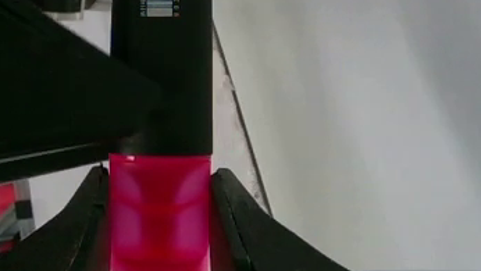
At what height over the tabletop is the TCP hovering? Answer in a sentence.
I'd estimate 20.6 cm.
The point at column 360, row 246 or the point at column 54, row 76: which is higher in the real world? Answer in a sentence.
The point at column 54, row 76 is higher.
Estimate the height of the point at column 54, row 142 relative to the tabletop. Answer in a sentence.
Its height is 24.5 cm.
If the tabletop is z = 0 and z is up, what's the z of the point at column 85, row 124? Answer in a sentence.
Its height is 23.9 cm.
